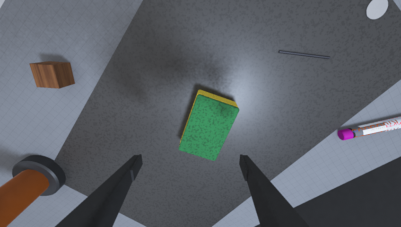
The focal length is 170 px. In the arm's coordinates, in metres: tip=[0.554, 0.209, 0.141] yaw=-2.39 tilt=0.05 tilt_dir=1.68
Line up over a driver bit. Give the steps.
Driver bit: at (304, 54)
Where the gripper would land: (195, 125)
Gap right in the picture ~ 0.158 m
Gap up in the picture ~ 0.102 m
Picture right, in the arm's axes = (cos(yaw), sin(yaw)) = (cos(-2.39), sin(-2.39)) = (-0.731, -0.683)
Picture up, in the arm's axes = (-sin(yaw), cos(yaw)) = (0.683, -0.731)
Move = gap right * picture right + gap up * picture up = 0.158 * (-0.731, -0.683) + 0.102 * (0.683, -0.731) = (-0.046, -0.182) m
Goal = tip + move = (0.554, 0.209) + (-0.046, -0.182) = (0.508, 0.027) m
Length of the move = sqrt((-0.046)**2 + (-0.182)**2) = 0.188 m
Lined up to begin with (within 0.02 m)? 0.188 >= 0.02, so no
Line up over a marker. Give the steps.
Marker: at (370, 128)
Where the gripper would land: (195, 125)
Gap right in the picture ~ 0.283 m
Gap up in the picture ~ -0.013 m
Picture right, in the arm's axes = (cos(yaw), sin(yaw)) = (cos(-2.39), sin(-2.39)) = (-0.731, -0.683)
Picture up, in the arm's axes = (-sin(yaw), cos(yaw)) = (0.683, -0.731)
Move = gap right * picture right + gap up * picture up = 0.283 * (-0.731, -0.683) + (-0.013) * (0.683, -0.731) = (-0.216, -0.184) m
Goal = tip + move = (0.554, 0.209) + (-0.216, -0.184) = (0.338, 0.025) m
Length of the move = sqrt((-0.216)**2 + (-0.184)**2) = 0.284 m
Lined up to begin with (within 0.02 m)? 0.284 >= 0.02, so no
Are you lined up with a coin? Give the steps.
Coin: at (376, 9)
Where the gripper would land: (195, 125)
Gap right in the picture ~ 0.239 m
Gap up in the picture ~ 0.157 m
Picture right, in the arm's axes = (cos(yaw), sin(yaw)) = (cos(-2.39), sin(-2.39)) = (-0.731, -0.683)
Picture up, in the arm's axes = (-sin(yaw), cos(yaw)) = (0.683, -0.731)
Move = gap right * picture right + gap up * picture up = 0.239 * (-0.731, -0.683) + 0.157 * (0.683, -0.731) = (-0.067, -0.278) m
Goal = tip + move = (0.554, 0.209) + (-0.067, -0.278) = (0.487, -0.069) m
Length of the move = sqrt((-0.067)**2 + (-0.278)**2) = 0.286 m
Lined up (within 0.02 m)? 0.286 >= 0.02, so no
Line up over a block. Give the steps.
Block: at (52, 74)
Where the gripper would land: (195, 125)
Gap right in the picture ~ -0.201 m
Gap up in the picture ~ 0.077 m
Picture right, in the arm's axes = (cos(yaw), sin(yaw)) = (cos(-2.39), sin(-2.39)) = (-0.731, -0.683)
Picture up, in the arm's axes = (-sin(yaw), cos(yaw)) = (0.683, -0.731)
Move = gap right * picture right + gap up * picture up = -0.201 * (-0.731, -0.683) + 0.077 * (0.683, -0.731) = (0.200, 0.081) m
Goal = tip + move = (0.554, 0.209) + (0.200, 0.081) = (0.754, 0.290) m
Length of the move = sqrt(0.200**2 + 0.081**2) = 0.216 m
Lined up to begin with (within 0.02 m)? 0.216 >= 0.02, so no
